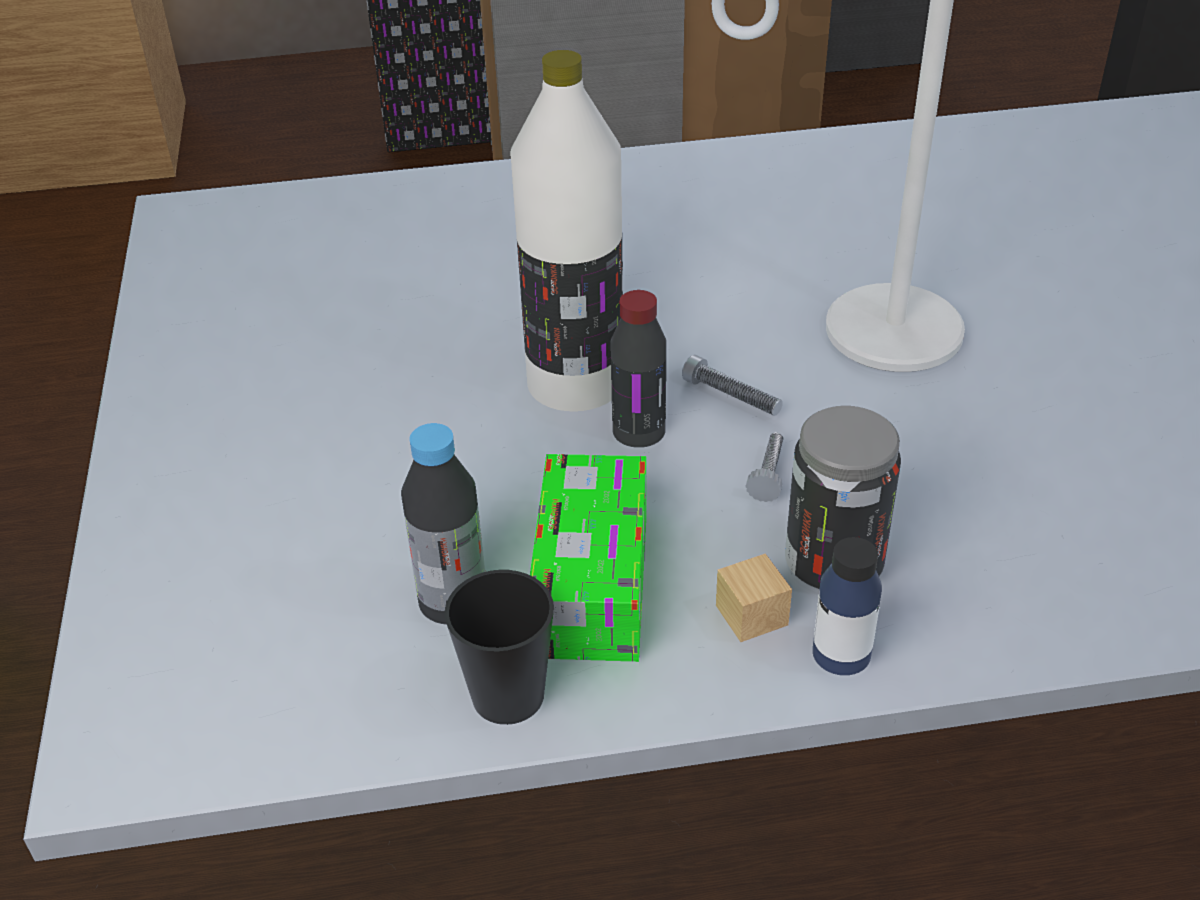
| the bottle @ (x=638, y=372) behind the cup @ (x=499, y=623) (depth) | 15.4cm |
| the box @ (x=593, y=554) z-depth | 100.5cm |
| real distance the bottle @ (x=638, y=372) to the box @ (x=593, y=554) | 19.3cm |
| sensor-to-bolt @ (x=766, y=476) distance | 111.6cm |
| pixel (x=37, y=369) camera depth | 276.4cm |
